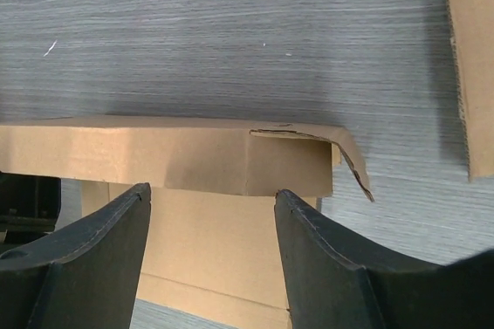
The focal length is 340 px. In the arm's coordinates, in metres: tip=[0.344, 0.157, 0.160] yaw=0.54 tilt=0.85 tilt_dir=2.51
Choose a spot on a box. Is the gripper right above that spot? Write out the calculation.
Box: at (471, 0)
Spot straight below the gripper: (219, 189)
Gap right in the picture ≈ 0.116 m
Gap up in the picture ≈ 0.106 m
Picture right, in the arm's axes = (cos(yaw), sin(yaw)) = (cos(0.54), sin(0.54)) = (0.858, 0.514)
Picture up, in the arm's axes = (-sin(yaw), cos(yaw)) = (-0.514, 0.858)
Move = gap right × picture right + gap up × picture up = 0.116 × (0.858, 0.514) + 0.106 × (-0.514, 0.858) = (0.045, 0.151) m
Goal = tip + move = (0.344, 0.157) + (0.045, 0.151) = (0.389, 0.308) m
Length of the move = √(0.045² + 0.151²) = 0.158 m
Lined up (within 0.02 m)? 0.158 ≥ 0.02, so no
